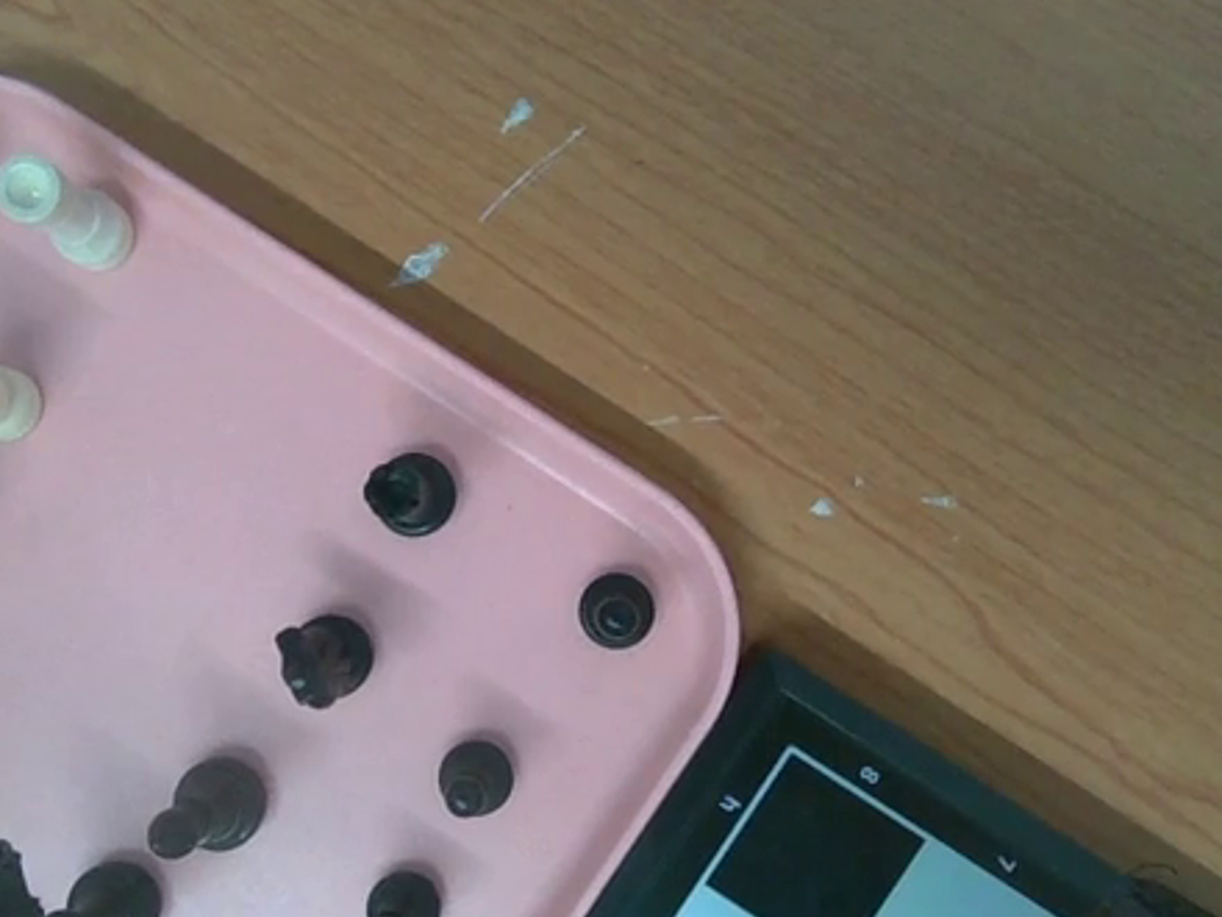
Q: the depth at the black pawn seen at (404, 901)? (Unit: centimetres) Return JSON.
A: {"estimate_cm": 22.8}
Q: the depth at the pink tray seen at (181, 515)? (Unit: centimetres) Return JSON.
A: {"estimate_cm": 23.7}
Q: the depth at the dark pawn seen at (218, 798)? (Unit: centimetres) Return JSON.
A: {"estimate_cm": 22.7}
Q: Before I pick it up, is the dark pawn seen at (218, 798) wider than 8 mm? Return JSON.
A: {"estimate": true}
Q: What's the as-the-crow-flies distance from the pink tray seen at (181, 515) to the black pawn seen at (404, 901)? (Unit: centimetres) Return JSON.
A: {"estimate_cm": 9.5}
